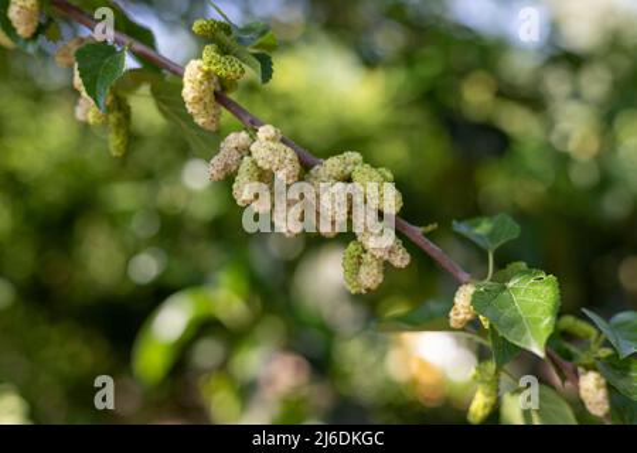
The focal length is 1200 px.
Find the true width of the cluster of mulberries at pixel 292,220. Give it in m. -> Approximately 0.030 m.
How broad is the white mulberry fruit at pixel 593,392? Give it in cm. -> It's about 0.9 cm across.
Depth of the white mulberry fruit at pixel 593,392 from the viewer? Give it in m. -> It's 0.384 m away.
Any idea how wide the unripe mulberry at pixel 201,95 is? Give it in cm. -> 1.1 cm or so.
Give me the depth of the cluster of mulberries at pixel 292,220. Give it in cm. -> I'd estimate 35.9 cm.
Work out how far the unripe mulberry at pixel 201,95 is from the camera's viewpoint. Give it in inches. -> It's 14.5 in away.
